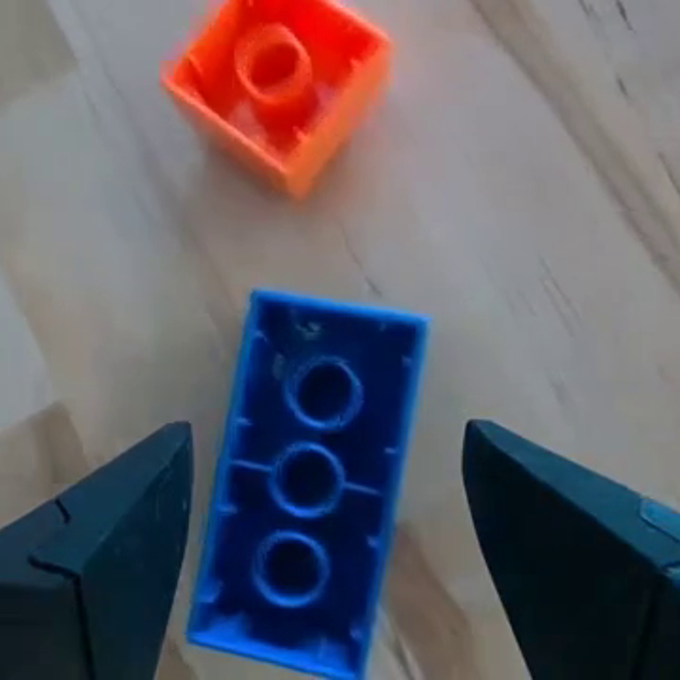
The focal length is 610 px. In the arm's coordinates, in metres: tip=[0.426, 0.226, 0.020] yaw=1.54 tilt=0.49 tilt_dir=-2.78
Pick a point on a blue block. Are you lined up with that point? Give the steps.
Blue block: at (305, 501)
Going straight down, the gripper lands at: (336, 445)
Gap right in the image ≈ -0.006 m
Gap up in the image ≈ -0.010 m
Image right, in the arm's axes = (cos(yaw), sin(yaw)) = (cos(1.54), sin(1.54)) = (0.031, 1.000)
Image up, in the arm's axes = (-sin(yaw), cos(yaw)) = (-1.000, 0.031)
Move = gap right · image right + gap up · image up = -0.006 · (0.031, 1.000) + (-0.010) · (-1.000, 0.031) = (0.010, -0.006) m
Goal = tip + move = (0.426, 0.226) + (0.010, -0.006) = (0.436, 0.220) m
Distance to move = √(0.010² + (-0.006)²) = 0.012 m
Lined up (within 0.02 m)? 0.012 < 0.02, so yes
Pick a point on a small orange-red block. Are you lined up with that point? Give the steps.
Small orange-red block: at (274, 82)
Going straight down, the gripper lands at: (336, 445)
Gap right in the image ≈ -0.011 m
Gap up in the image ≈ 0.070 m
Image right, in the arm's axes = (cos(yaw), sin(yaw)) = (cos(1.54), sin(1.54)) = (0.031, 1.000)
Image up, in the arm's axes = (-sin(yaw), cos(yaw)) = (-1.000, 0.031)
Move = gap right · image right + gap up · image up = -0.011 · (0.031, 1.000) + 0.070 · (-1.000, 0.031) = (-0.070, -0.009) m
Goal = tip + move = (0.426, 0.226) + (-0.070, -0.009) = (0.356, 0.217) m
Distance to move = √((-0.070)² + (-0.009)²) = 0.071 m
Lined up (within 0.02 m)? 0.071 ≥ 0.02, so no
